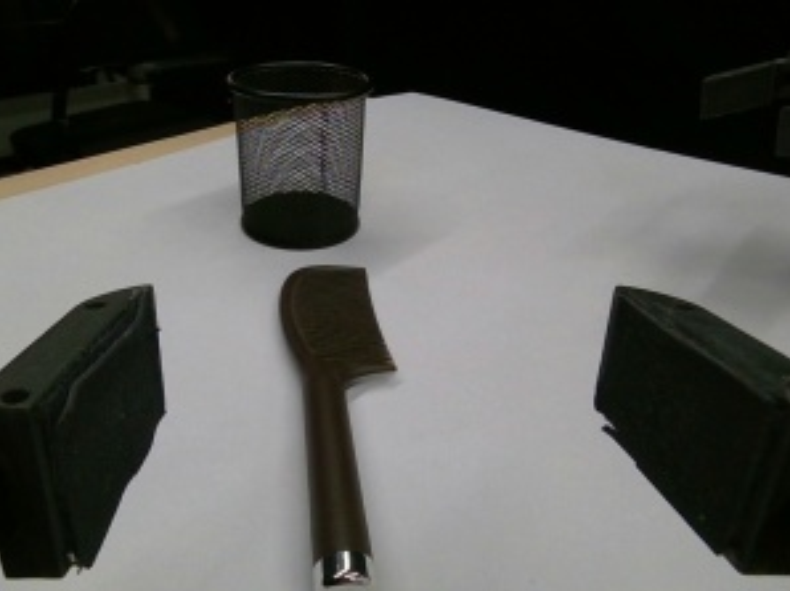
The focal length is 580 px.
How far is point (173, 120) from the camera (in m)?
1.282
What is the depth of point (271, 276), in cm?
34.9
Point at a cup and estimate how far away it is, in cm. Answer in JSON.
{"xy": [300, 99], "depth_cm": 32.1}
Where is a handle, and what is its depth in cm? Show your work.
Position in the image: (338, 523)
Endpoints: (308, 492), (359, 489)
Apparent size = sqrt((359 - 308)^2 + (492 - 489)^2) = 51 px
Actual size ≈ 1.7 cm
Depth = focal length * actual size / apparent size = 580 * 1.7 / 51 = 19.3 cm
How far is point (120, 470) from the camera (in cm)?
8.6
